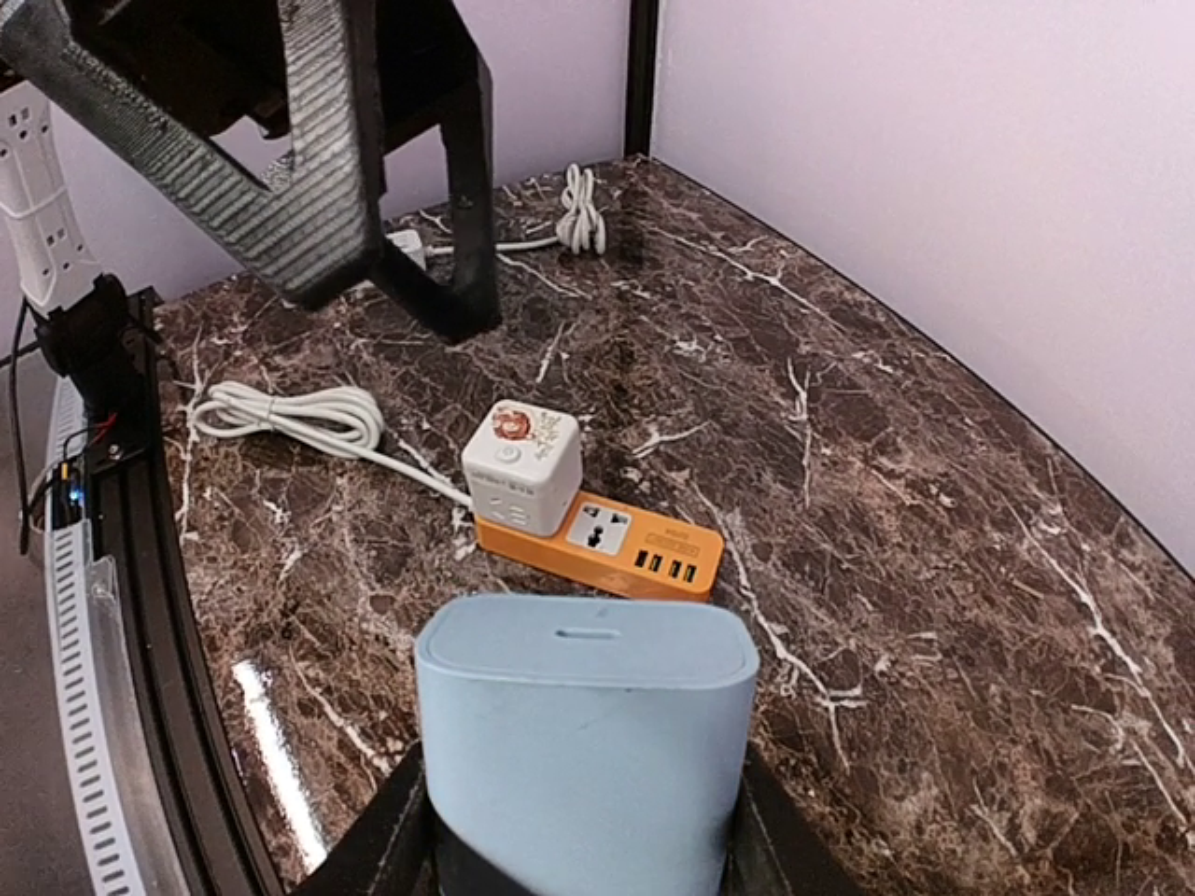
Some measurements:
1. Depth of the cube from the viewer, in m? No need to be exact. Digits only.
0.36
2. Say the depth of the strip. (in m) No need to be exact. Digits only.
0.39
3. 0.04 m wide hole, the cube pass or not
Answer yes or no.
no
